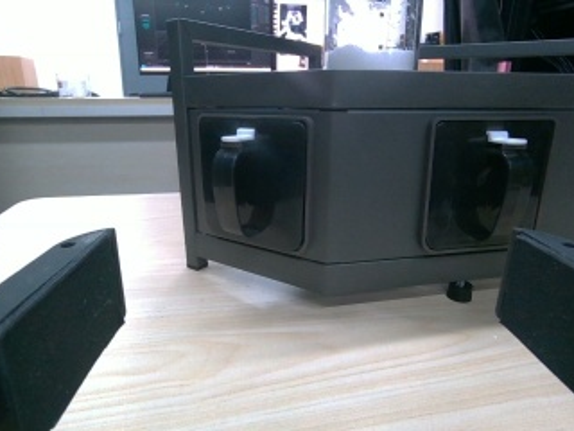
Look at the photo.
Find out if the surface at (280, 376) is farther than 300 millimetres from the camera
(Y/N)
N
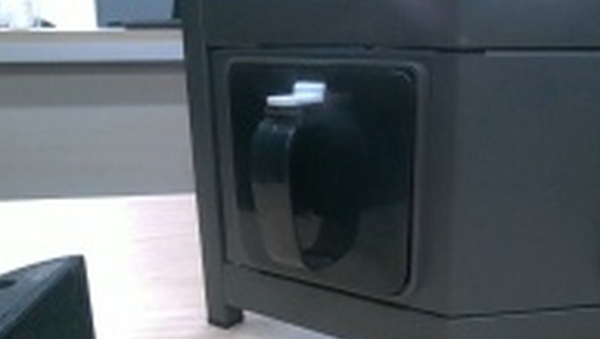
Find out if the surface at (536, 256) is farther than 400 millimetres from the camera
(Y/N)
N
